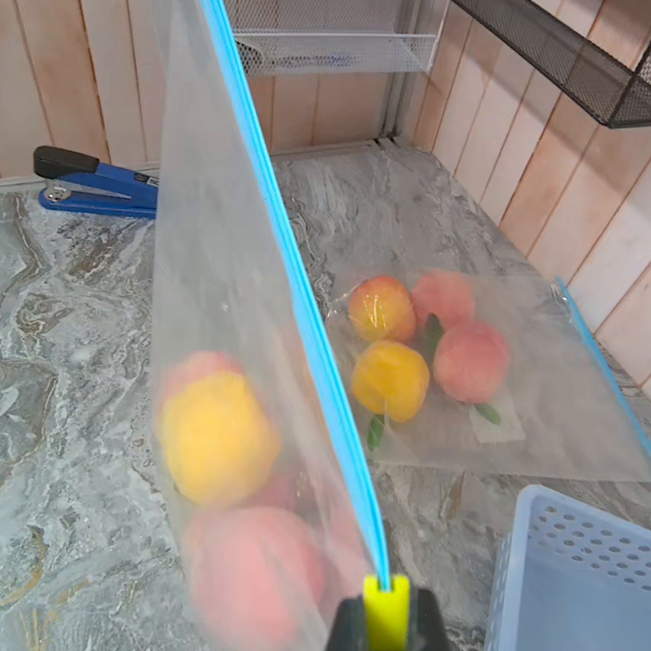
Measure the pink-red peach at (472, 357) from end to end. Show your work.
True size ≈ 7.8 cm
Edges: (458, 400), (484, 322)
Size in pixels = √((484 − 458)² + (400 − 322)²) = 82 px
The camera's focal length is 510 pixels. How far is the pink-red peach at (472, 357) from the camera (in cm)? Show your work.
Distance = focal length × true size / size in pixels = 510 × 7.8 / 82 = 48.5 cm
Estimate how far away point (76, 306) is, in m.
0.520
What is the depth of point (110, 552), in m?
0.386
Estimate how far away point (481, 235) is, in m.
0.720
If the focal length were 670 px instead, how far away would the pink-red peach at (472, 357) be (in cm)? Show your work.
Distance = focal length × true size / size in pixels = 670 × 7.8 / 82 = 63.7 cm
